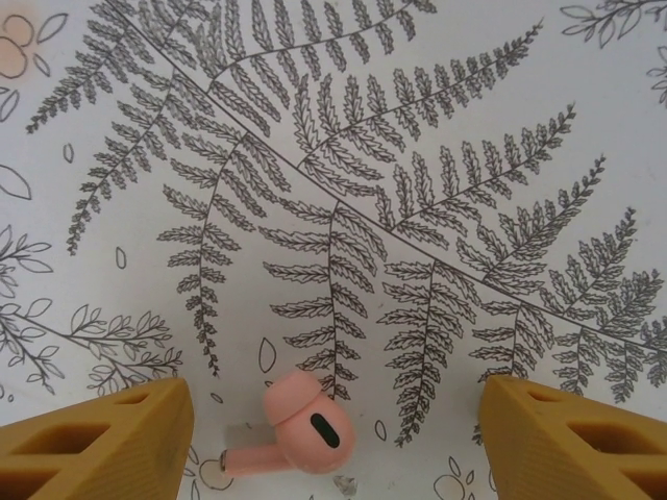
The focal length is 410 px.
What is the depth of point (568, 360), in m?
0.092
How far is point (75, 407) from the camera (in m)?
0.077
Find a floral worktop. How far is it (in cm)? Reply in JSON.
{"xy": [417, 156], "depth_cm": 8.8}
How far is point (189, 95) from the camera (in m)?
0.088
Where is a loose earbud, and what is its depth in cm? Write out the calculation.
Position in the image: (297, 422)
Endpoints: (285, 377), (288, 469)
Size in the image = sqrt((288 - 285)^2 + (469 - 377)^2) = 92 px
Physical size: about 2.1 cm
Distance = focal length * physical size / size in the image = 410 * 2.1 / 92 = 9.4 cm
